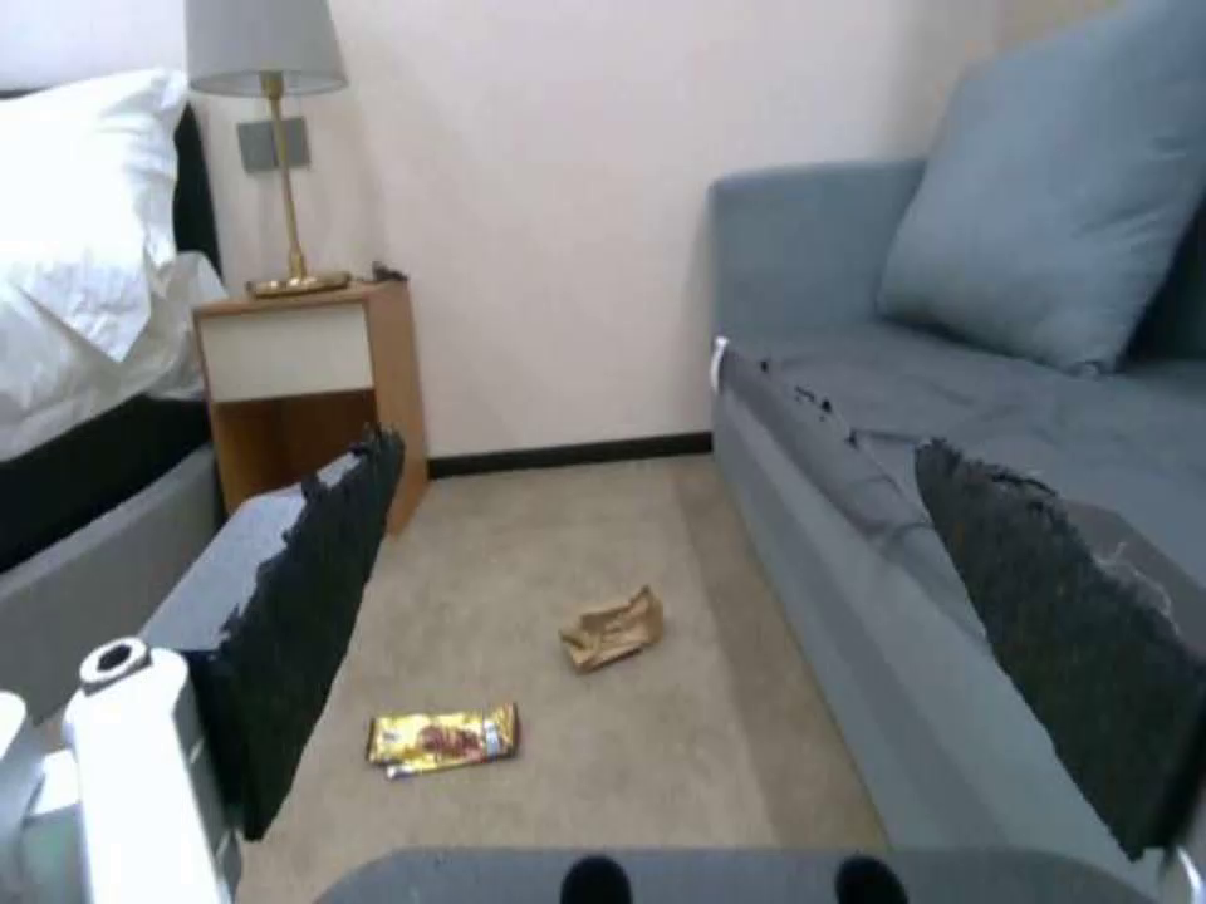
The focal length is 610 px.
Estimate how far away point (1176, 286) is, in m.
0.945
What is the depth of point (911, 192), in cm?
145.8
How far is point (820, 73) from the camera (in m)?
1.563
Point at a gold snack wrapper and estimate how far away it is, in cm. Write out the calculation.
Pixel: (412, 745)
Edges: (369, 749), (517, 734)
Apparent span = √((517 − 369)² + (749 − 734)²) = 149 px
Real span ≈ 20.6 cm
Distance from the camera = focal length × real span ÷ apparent span = 610 × 20.6 ÷ 149 = 84.3 cm
